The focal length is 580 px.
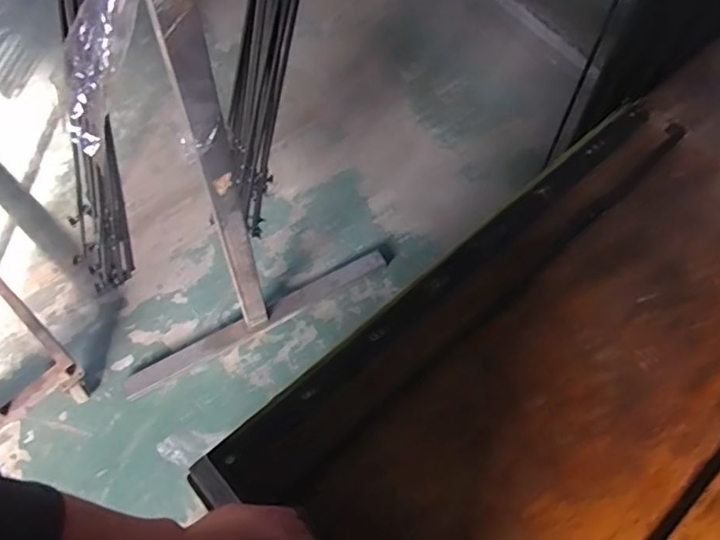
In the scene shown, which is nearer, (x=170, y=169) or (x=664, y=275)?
(x=664, y=275)

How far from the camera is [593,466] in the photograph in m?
0.716

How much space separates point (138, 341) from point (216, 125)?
2.891ft

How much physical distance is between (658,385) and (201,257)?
1.250 meters

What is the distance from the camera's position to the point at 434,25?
2050 millimetres

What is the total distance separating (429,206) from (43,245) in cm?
115.4

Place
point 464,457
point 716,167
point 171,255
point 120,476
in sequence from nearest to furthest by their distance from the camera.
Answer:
1. point 464,457
2. point 716,167
3. point 120,476
4. point 171,255

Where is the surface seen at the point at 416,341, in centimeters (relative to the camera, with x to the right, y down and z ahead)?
(7.5, 9.5, 77.2)

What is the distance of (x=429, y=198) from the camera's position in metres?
1.777

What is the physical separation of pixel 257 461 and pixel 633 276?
58.3 centimetres

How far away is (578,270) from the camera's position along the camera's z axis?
0.840 metres

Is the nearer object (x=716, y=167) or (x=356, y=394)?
(x=356, y=394)

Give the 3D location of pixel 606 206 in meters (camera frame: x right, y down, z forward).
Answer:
(0.378, -0.097, 0.899)

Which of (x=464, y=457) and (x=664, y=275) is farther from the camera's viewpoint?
(x=664, y=275)

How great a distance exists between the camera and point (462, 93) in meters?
1.976

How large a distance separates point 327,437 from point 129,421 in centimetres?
93.1

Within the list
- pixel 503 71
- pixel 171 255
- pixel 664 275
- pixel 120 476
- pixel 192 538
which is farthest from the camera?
pixel 503 71

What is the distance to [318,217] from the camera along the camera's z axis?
1.745 meters

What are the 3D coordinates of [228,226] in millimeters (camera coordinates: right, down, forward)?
(-252, -83, 1089)

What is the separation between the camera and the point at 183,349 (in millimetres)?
1503

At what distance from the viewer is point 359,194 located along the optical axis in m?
1.770

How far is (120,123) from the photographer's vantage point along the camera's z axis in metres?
1.908

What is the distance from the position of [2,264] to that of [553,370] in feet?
5.247
